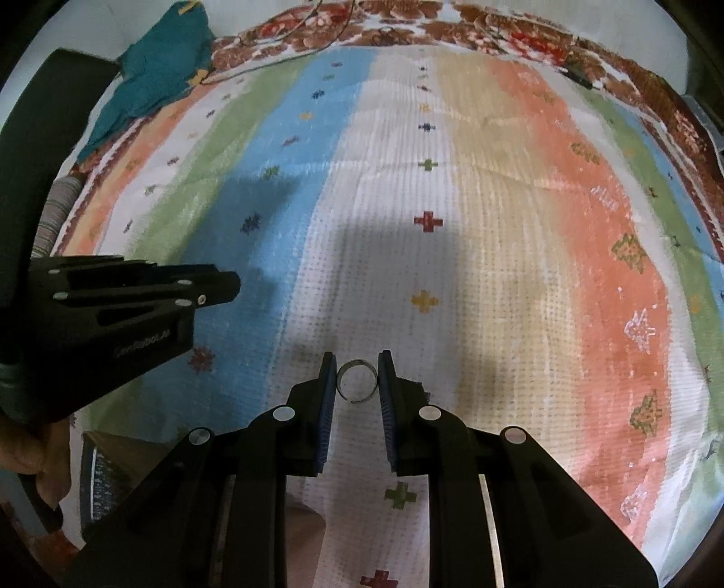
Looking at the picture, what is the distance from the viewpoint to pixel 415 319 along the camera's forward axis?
0.162 meters

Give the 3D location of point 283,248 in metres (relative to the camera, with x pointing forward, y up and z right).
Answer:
(0.194, 0.034, -0.057)

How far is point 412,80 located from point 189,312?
39.0 centimetres

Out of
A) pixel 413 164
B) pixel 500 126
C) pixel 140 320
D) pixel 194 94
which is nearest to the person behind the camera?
pixel 140 320

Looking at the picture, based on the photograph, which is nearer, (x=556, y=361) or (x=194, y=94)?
(x=556, y=361)

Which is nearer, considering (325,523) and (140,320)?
(140,320)

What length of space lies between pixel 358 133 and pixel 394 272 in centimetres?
16.2

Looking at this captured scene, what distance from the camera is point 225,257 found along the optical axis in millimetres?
201

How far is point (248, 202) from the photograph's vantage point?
0.735 ft

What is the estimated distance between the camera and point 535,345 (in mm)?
143

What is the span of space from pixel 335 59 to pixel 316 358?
1.644 ft

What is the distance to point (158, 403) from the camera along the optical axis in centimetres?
15.4

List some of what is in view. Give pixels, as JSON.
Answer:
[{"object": "floral bedsheet", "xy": [497, 27]}, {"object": "thin cord", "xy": [285, 35]}, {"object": "plain silver open-band ring", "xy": [357, 381]}]

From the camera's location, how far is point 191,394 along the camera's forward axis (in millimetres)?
157

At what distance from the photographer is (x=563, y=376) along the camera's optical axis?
0.133 metres

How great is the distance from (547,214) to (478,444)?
0.629ft

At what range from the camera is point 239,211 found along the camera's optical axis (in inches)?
8.71

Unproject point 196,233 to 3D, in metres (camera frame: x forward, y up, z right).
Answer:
(0.218, 0.057, -0.151)
